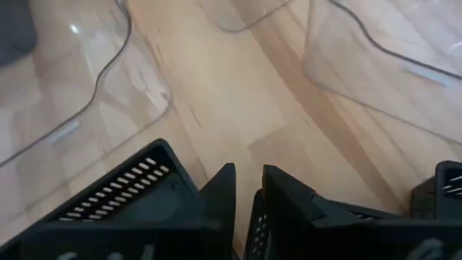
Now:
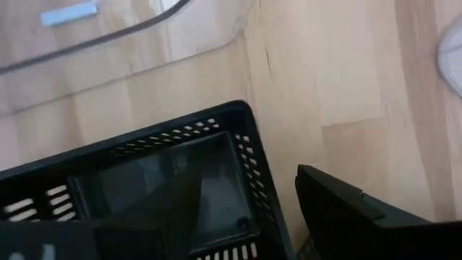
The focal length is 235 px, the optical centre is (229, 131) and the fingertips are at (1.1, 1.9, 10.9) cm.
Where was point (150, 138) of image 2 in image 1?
[104, 189]
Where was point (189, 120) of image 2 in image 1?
[128, 163]
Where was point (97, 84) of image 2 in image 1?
[83, 169]
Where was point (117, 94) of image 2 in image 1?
[97, 171]
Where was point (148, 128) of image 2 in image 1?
[99, 180]
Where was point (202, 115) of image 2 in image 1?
[136, 156]
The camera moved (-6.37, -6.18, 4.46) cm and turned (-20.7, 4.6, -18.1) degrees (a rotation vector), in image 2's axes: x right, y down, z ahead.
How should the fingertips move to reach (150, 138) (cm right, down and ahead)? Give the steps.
Same point in image 1: (104, 189)
Lens distortion: small
Without the rotation = (104, 189) rotated by (20.7, -4.6, 18.1) degrees = (79, 58)
Disparity in y = 58 - 138 = -80 px
Pixels from centre = 58 - 131 = -73 px
Depth = (focal length × move down - pixels from centre × move ahead) / disparity = (235 × (-6.18) - (-73) × 4.46) / (-80) = (-1452.3 - (-325.58)) / (-80) = -1126.72 / (-80) = 14.1 cm
Right of the camera = (x - centre x) × depth / focal length = (150 - 229) × 14.1 / 235 = -4.7 cm
Down from the camera = (y - centre y) × depth / focal length = (138 - 131) × 14.1 / 235 = 0.4 cm
From the fingertips = (right, down, depth) - fingertips = (-4.7, 0.4, 14.1) - (1.1, 1.9, 10.9) = (-5.8, -1.5, 3.2) cm
Between the fingers? no
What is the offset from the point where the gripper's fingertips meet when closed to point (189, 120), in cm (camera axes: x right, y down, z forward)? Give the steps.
Same point in image 1: (128, 163)
Lens distortion: small
Without the rotation = (128, 163) rotated by (20.7, -4.6, 18.1) degrees = (109, 38)
Disparity in y = 38 - 120 = -82 px
Pixels from centre = 38 - 131 = -93 px
Depth = (focal length × move down - pixels from centre × move ahead) / disparity = (235 × (-6.18) - (-93) × 4.46) / (-82) = (-1452.3 - (-414.78)) / (-82) = -1037.52 / (-82) = 12.7 cm
Right of the camera = (x - centre x) × depth / focal length = (189 - 229) × 12.7 / 235 = -2.2 cm
Down from the camera = (y - centre y) × depth / focal length = (120 - 131) × 12.7 / 235 = -0.6 cm
From the fingertips = (right, down, depth) - fingertips = (-2.2, -0.6, 12.7) - (1.1, 1.9, 10.9) = (-3.3, -2.5, 1.8) cm
Between the fingers? no
